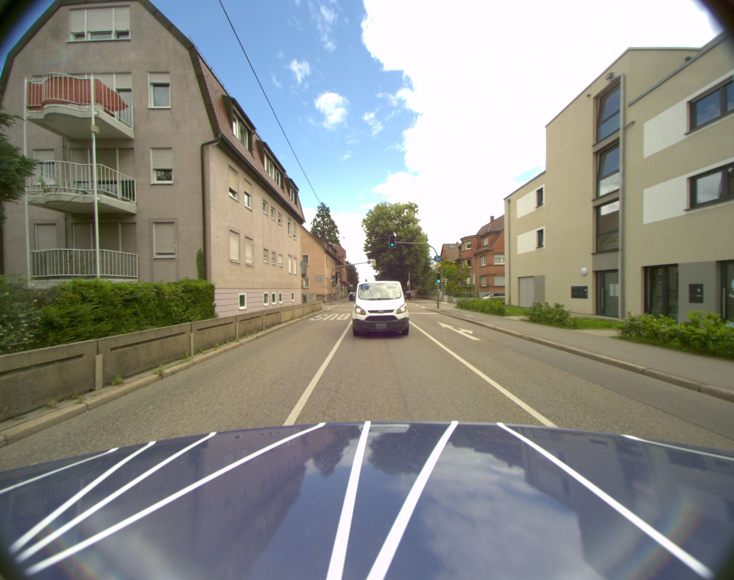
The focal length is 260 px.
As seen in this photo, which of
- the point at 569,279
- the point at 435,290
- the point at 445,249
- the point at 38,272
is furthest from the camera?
the point at 445,249

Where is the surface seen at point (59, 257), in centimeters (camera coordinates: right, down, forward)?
(-997, -113, 832)

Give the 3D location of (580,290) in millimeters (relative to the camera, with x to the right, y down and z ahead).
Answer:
(12031, -104, 14654)

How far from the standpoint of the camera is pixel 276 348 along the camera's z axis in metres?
8.08

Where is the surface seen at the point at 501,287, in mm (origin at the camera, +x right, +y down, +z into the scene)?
(17951, -790, 34671)

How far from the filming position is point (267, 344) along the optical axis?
872cm

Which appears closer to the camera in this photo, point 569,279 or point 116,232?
point 116,232

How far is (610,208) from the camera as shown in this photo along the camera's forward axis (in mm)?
13764

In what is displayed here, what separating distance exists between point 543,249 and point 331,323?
50.1 feet

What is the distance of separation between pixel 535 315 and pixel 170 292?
13.8 meters

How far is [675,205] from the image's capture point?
10008mm

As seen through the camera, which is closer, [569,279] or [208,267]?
[208,267]

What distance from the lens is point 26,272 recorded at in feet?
27.7

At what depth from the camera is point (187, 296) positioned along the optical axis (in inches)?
331

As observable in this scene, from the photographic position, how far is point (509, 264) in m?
22.1

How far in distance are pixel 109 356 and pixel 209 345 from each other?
8.89ft

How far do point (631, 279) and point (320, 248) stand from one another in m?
30.0

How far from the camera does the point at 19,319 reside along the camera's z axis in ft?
14.6

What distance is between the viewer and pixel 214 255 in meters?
10.3

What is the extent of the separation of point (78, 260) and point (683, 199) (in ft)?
71.1

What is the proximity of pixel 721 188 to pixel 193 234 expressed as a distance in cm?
1877

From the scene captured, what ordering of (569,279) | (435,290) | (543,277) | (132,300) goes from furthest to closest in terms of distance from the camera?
(435,290) → (543,277) → (569,279) → (132,300)

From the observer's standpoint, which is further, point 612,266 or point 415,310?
point 415,310
